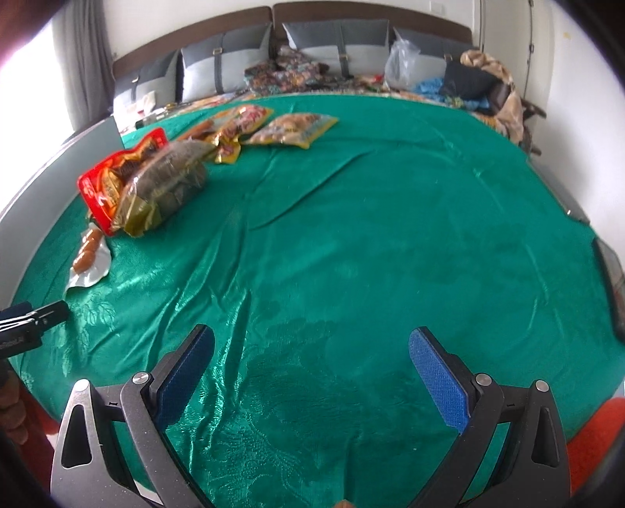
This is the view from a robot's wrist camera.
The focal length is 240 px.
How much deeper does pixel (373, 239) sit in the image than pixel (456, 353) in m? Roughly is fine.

0.06

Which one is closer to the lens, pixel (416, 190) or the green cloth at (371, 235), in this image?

green cloth at (371, 235)

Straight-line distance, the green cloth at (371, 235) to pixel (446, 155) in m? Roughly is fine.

0.20

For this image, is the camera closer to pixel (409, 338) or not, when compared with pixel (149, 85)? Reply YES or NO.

YES

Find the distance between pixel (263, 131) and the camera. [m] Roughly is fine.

0.27

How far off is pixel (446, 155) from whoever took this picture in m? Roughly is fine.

0.26

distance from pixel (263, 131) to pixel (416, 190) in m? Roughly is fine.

0.20

